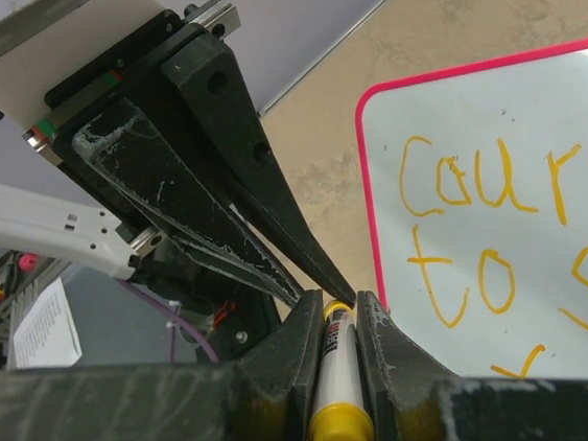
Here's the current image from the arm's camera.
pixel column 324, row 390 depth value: 8.6 centimeters
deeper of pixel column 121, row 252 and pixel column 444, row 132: pixel column 121, row 252
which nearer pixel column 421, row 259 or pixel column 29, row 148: pixel column 421, row 259
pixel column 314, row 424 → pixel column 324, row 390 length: 1.0 centimeters
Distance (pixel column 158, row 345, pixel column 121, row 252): 22.3 centimeters
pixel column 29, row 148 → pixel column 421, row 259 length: 61.2 centimeters
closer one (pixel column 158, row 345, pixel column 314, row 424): pixel column 314, row 424
